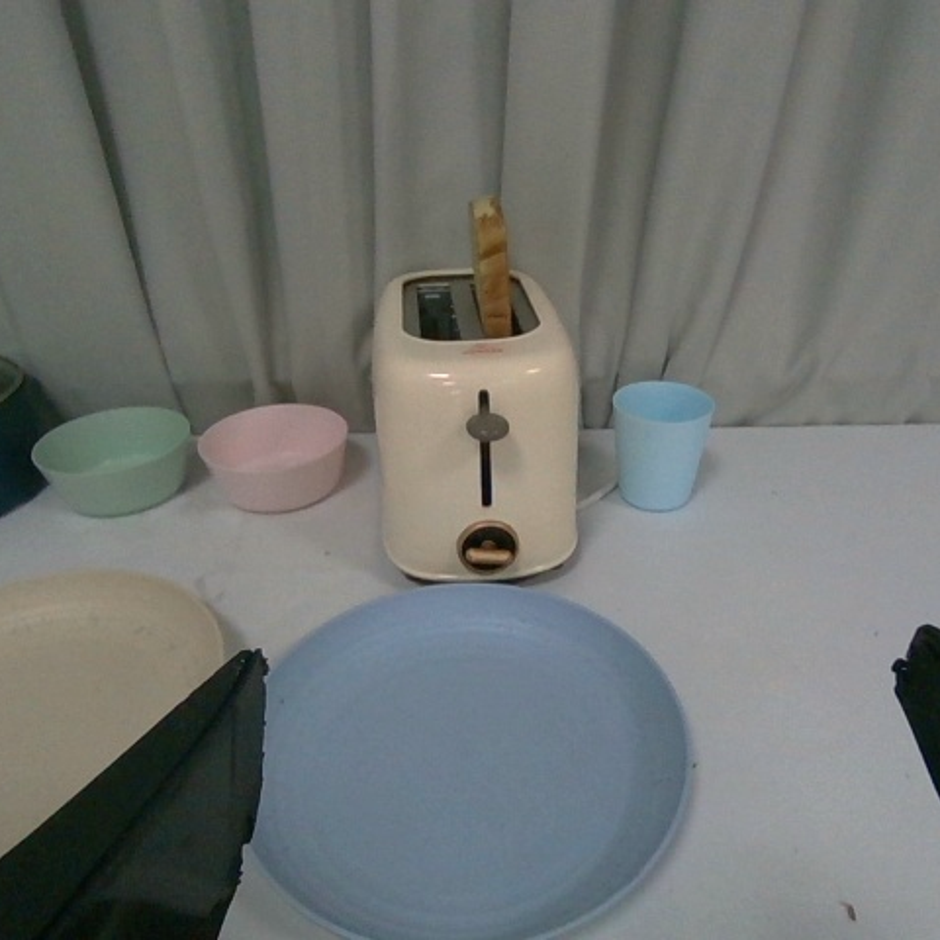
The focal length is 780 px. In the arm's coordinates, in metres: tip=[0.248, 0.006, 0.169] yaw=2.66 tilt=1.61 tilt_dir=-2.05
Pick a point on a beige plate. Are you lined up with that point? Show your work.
Beige plate: pixel (10, 715)
Spot straight below the gripper: below the picture
Error right in the picture ≈ -0.274 m
Error up in the picture ≈ 0.236 m
Picture right, in the arm's axes = (cos(yaw), sin(yaw)) = (cos(2.66), sin(2.66)) = (-0.886, 0.463)
Picture up, in the arm's axes = (-sin(yaw), cos(yaw)) = (-0.463, -0.886)
Move = error right × picture right + error up × picture up = -0.274 × (-0.886, 0.463) + 0.236 × (-0.463, -0.886) = (0.133, -0.336) m
New position = tip + move = (0.248, 0.006) + (0.133, -0.336) = (0.381, -0.330) m
Length of the move = √(0.133² + (-0.336)²) = 0.361 m
Lined up (within 0.02 m)? 0.361 ≥ 0.02, so no
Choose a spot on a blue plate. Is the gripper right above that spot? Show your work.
Blue plate: pixel (467, 756)
Spot straight below the gripper: below the picture
Error right in the picture ≈ -0.023 m
Error up in the picture ≈ 0.210 m
Picture right, in the arm's axes = (cos(yaw), sin(yaw)) = (cos(2.66), sin(2.66)) = (-0.886, 0.463)
Picture up, in the arm's axes = (-sin(yaw), cos(yaw)) = (-0.463, -0.886)
Move = error right × picture right + error up × picture up = -0.023 × (-0.886, 0.463) + 0.210 × (-0.463, -0.886) = (-0.077, -0.197) m
New position = tip + move = (0.248, 0.006) + (-0.077, -0.197) = (0.171, -0.191) m
Length of the move = √((-0.077)² + (-0.197)²) = 0.212 m
Lined up (within 0.02 m)? 0.212 ≥ 0.02, so no
